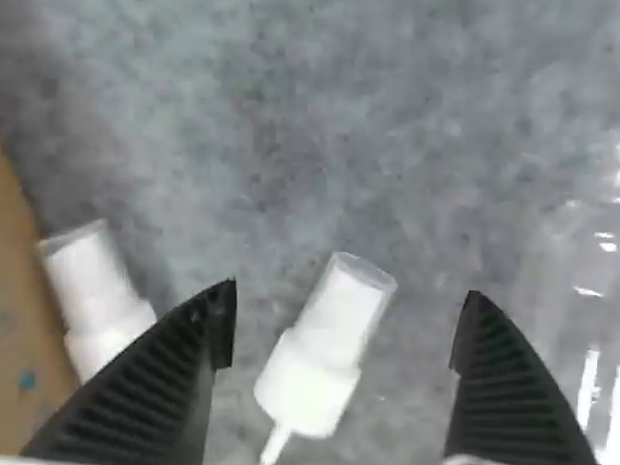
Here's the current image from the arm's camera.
Q1. The spot at (235, 453) is further than the spot at (205, 308) by how much, in cm?
A1. 4 cm.

Q2. The spot at (216, 463) is further than the spot at (33, 340) by how much?
Options: 6 cm | 3 cm
A2. 3 cm

Q3. Would you say the spot at (79, 243) sits under 5 cm away from the camera?
Options: No | Yes
A3. No

Q4. The spot at (391, 315) is how far from the spot at (216, 463)?
Options: 3 cm | 26 cm | 6 cm | 13 cm
A4. 6 cm

Q5. distance camera the spot at (391, 315)
Options: 10 cm | 7 cm | 14 cm
A5. 14 cm

Q6. What depth does the camera see the spot at (35, 288) at?
Options: 46 cm | 30 cm | 20 cm | 13 cm
A6. 13 cm

